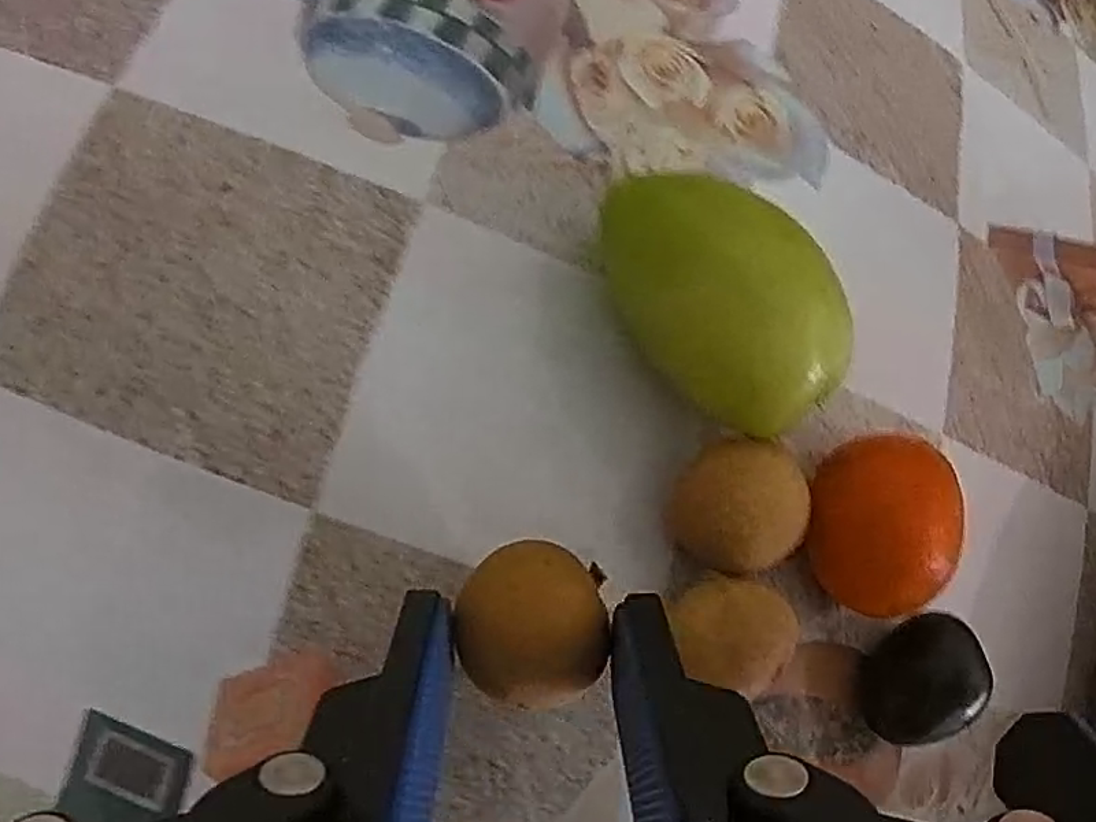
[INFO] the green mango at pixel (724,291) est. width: 3.6 cm
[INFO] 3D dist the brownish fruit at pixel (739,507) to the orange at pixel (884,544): 3.0 cm
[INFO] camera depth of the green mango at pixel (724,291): 13.6 cm
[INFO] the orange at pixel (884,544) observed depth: 14.3 cm
